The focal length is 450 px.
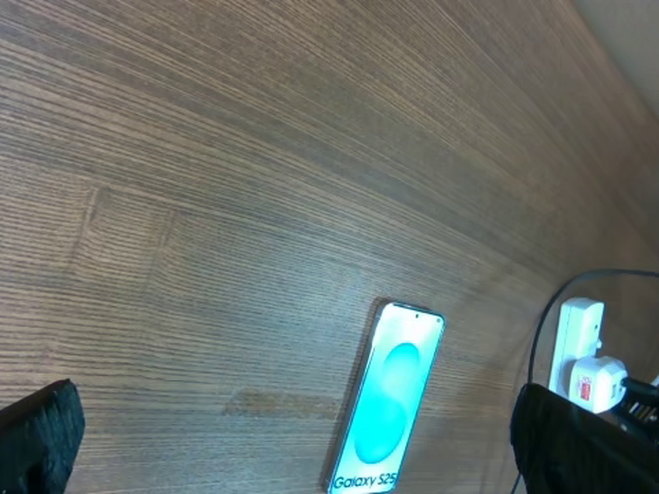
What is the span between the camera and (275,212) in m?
0.26

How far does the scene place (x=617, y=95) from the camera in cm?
49.0

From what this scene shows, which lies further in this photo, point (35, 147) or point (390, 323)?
point (390, 323)

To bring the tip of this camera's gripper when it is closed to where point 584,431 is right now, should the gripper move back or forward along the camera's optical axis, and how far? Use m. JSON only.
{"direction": "back", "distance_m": 0.020}

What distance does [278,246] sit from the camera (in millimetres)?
259

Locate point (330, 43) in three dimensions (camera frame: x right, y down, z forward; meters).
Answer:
(0.000, -0.119, 0.260)

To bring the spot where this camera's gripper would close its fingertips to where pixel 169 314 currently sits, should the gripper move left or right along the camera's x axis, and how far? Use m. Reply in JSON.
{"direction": "left", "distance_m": 0.076}

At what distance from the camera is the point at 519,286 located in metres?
0.43

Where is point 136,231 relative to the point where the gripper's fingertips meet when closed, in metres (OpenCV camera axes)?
(-0.086, -0.042, 0.114)

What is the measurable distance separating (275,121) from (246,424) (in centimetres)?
17.8

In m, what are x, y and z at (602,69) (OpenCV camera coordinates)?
(0.272, -0.178, 0.460)

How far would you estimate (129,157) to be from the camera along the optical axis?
0.20m

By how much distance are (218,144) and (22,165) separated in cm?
8.9

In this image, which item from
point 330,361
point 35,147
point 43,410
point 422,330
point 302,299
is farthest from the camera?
point 422,330

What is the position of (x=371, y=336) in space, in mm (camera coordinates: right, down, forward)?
(29, 63, 314)

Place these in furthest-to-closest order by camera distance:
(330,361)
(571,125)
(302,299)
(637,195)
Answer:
(637,195)
(571,125)
(330,361)
(302,299)

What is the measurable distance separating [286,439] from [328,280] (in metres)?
0.11

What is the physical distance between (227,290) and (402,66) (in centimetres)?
18.5

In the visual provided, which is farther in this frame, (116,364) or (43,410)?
(116,364)

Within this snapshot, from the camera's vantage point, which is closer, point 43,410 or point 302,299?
point 43,410

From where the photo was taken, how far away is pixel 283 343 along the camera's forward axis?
27.2cm

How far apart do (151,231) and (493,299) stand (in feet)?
1.00

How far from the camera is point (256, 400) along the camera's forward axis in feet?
0.87

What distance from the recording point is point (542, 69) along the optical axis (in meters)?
0.40

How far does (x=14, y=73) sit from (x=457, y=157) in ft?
0.93

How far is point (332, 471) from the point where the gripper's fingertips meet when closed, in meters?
0.25

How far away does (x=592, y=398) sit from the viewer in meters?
0.47
